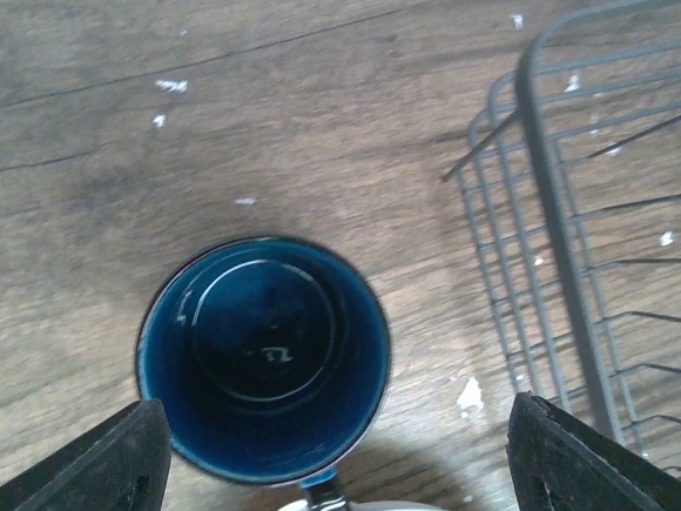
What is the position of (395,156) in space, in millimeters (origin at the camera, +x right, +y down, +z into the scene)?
(30, -55, 259)

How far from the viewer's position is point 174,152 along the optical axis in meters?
0.238

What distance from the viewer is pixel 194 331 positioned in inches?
8.99

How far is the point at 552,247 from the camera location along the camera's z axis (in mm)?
141

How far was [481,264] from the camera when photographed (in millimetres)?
266

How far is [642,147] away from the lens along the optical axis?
0.287 m

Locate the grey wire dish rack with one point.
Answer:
(543, 148)

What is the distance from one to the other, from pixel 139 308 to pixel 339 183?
123 mm

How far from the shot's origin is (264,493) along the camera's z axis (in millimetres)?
241

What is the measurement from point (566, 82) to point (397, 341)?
0.187 metres

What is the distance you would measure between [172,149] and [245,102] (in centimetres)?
4.6

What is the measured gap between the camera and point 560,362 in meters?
0.274

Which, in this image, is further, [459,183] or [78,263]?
[459,183]

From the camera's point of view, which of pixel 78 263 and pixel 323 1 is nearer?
pixel 78 263

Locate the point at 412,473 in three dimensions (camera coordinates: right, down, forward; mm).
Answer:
(40, 122, 256)

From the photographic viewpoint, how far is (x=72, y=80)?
22.9 centimetres

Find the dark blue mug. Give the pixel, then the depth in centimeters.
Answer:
[263, 360], 23.8 centimeters

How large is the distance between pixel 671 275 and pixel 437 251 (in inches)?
6.15

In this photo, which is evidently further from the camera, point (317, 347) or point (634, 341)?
point (634, 341)
